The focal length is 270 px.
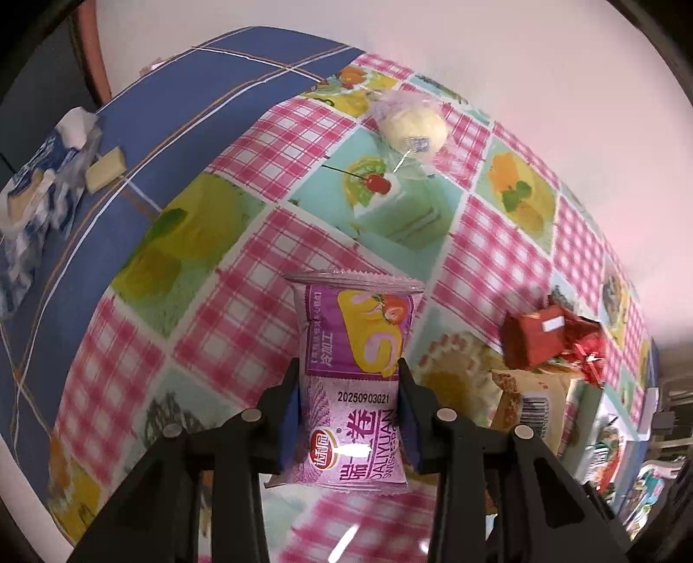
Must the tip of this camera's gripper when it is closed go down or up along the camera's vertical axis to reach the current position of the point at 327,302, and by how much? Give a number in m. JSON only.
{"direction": "up", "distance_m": 0.033}

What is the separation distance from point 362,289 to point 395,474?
0.262 feet

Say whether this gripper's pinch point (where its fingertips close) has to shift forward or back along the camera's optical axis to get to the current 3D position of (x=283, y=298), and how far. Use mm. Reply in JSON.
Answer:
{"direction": "forward", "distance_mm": 28}

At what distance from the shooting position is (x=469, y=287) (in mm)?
190

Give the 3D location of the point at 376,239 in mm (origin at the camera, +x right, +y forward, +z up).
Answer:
(22, 183, 41)

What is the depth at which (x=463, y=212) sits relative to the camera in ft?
0.687

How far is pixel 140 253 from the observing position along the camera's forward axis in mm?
143

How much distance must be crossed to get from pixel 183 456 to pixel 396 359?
0.082 m

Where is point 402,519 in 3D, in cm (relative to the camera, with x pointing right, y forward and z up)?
(4.0, 13.4, -15.4)

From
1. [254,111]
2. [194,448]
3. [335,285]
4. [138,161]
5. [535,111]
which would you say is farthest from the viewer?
[535,111]

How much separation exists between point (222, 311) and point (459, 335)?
0.160 metres

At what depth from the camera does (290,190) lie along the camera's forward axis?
0.179 metres

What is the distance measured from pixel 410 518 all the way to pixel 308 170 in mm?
269

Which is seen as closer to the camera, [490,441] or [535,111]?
[490,441]

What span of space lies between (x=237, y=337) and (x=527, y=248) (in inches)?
10.54

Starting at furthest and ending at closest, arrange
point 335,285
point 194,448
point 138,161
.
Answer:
point 138,161
point 335,285
point 194,448

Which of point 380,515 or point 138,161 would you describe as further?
point 138,161

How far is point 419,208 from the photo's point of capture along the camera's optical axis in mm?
199

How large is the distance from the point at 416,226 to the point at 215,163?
166mm

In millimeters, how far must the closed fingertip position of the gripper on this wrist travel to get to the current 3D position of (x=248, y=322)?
64

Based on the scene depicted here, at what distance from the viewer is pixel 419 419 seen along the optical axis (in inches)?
3.05

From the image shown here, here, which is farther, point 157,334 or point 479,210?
point 479,210

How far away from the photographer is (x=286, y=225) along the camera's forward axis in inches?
6.73

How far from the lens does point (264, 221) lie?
6.62 inches

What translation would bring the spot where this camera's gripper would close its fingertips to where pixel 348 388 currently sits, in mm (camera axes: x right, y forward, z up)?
(1, -38, 2)

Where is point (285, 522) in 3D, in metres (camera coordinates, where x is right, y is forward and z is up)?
(-0.038, 0.120, -0.143)

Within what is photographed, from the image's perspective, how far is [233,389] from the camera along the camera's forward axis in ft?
0.453
